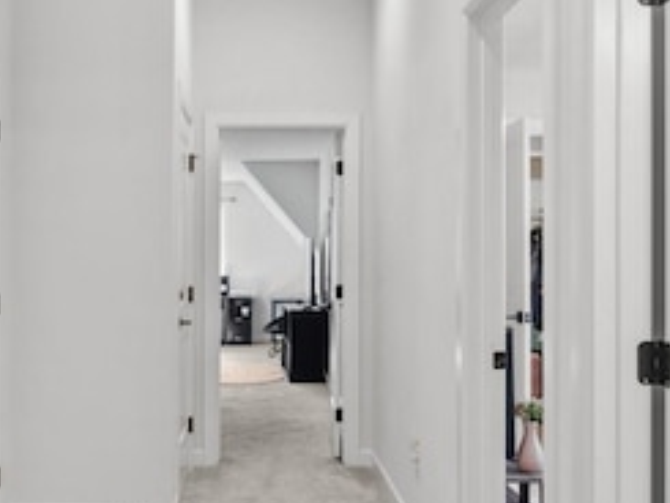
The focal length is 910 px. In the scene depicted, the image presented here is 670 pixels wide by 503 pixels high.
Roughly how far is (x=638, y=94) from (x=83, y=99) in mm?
2915

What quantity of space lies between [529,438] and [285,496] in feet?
4.65

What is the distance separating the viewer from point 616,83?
5.87ft

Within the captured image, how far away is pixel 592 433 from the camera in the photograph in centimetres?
180

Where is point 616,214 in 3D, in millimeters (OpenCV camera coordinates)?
(519, -68, 1781)

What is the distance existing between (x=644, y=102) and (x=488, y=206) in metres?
1.22

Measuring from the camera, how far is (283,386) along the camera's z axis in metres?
9.12

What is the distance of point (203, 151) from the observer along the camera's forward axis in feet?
17.9

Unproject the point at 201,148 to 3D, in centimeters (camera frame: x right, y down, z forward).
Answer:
(-82, -62, 546)

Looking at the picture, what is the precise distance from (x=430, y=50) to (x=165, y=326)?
168 cm

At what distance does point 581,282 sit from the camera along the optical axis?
1.86 meters

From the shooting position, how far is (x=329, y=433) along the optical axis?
6419 millimetres

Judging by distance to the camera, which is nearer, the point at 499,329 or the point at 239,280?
the point at 499,329

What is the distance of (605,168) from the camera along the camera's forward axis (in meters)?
1.78

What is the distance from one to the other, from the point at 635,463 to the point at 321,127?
4.03m

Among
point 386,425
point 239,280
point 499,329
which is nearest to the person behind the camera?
point 499,329

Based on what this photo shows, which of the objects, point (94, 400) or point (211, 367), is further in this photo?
point (211, 367)

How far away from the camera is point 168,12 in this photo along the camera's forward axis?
414cm

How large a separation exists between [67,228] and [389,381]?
1.83m

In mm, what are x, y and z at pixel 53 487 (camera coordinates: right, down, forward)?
(-1291, 1080, 4041)

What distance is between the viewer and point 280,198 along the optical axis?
1327 cm

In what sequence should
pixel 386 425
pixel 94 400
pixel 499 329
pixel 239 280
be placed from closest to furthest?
pixel 499 329 → pixel 94 400 → pixel 386 425 → pixel 239 280

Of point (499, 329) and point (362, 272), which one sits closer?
point (499, 329)
